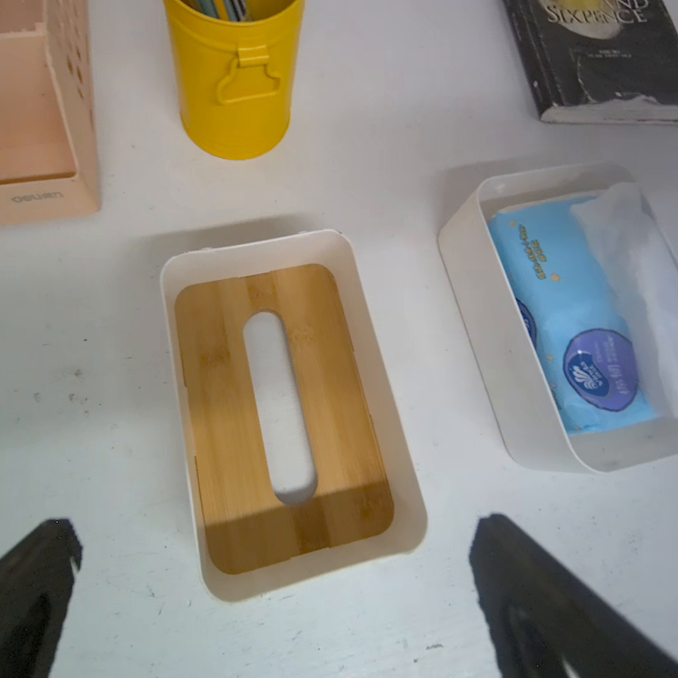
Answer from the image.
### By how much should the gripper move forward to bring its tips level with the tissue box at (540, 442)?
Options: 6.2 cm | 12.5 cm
12.5 cm

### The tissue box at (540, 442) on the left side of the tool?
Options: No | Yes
No

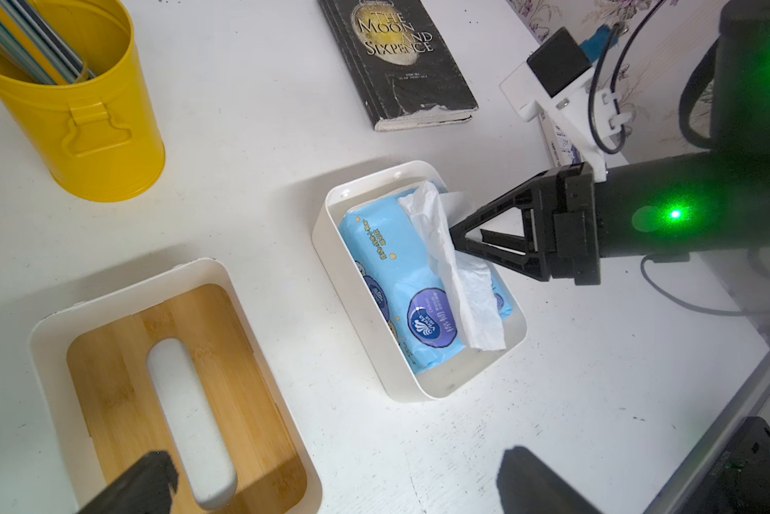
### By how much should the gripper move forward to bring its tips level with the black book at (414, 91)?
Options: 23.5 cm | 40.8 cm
40.8 cm

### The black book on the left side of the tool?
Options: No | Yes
No

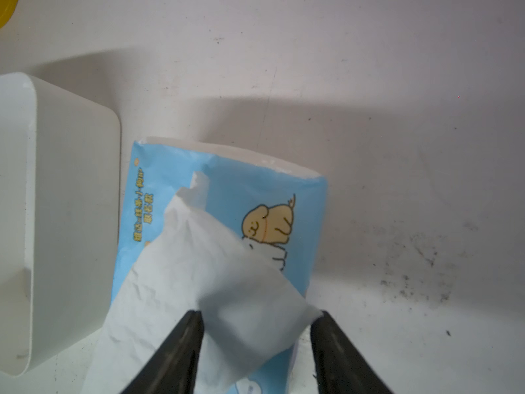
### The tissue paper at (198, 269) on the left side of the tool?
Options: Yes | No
Yes

